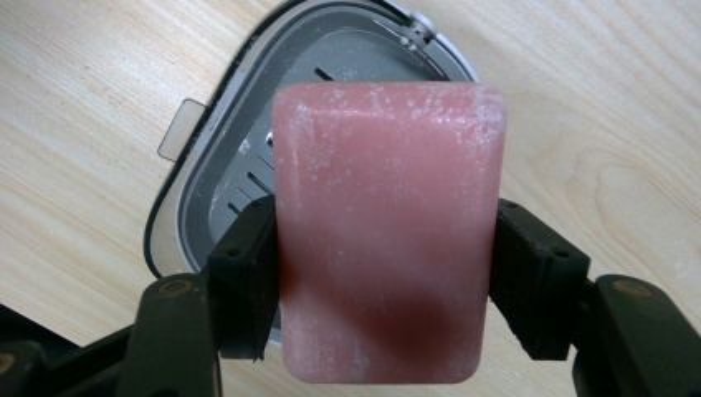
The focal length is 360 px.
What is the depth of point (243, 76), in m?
0.126
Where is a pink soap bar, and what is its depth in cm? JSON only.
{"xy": [391, 146], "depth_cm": 7.5}
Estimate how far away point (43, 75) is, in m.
0.167
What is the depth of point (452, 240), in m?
0.080
